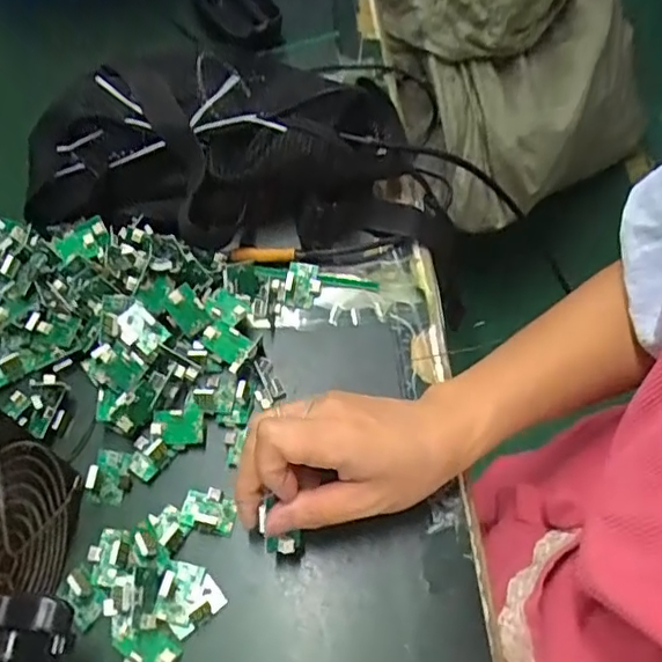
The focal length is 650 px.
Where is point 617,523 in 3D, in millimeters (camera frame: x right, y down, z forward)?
(133, 90, 302)

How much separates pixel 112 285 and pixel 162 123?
4.59 inches

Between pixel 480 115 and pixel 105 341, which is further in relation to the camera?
pixel 480 115

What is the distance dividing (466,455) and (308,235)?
0.193 metres

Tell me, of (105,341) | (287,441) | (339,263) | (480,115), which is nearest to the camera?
(287,441)

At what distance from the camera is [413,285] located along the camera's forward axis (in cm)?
44.2

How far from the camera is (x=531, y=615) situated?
13.65 inches

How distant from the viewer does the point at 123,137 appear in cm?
44.1

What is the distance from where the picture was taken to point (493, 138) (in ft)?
3.037

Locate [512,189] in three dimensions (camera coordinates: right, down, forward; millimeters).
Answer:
(262, -205, 938)

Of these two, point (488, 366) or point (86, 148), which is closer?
point (488, 366)

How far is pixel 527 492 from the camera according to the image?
0.412 metres

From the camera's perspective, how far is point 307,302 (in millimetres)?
438

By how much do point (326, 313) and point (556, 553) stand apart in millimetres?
201

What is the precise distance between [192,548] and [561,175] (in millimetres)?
938

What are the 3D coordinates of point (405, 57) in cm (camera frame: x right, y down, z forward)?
(10.4, -38.0, 90.0)

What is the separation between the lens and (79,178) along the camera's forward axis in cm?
44.2

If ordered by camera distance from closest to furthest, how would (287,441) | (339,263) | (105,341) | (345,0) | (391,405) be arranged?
(287,441) → (391,405) → (105,341) → (339,263) → (345,0)

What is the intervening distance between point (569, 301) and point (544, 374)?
6.4 cm

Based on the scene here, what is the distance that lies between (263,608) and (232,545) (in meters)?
0.037

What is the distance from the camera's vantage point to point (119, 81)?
437mm

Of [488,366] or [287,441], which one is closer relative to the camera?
[287,441]

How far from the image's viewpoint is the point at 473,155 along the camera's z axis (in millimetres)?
904
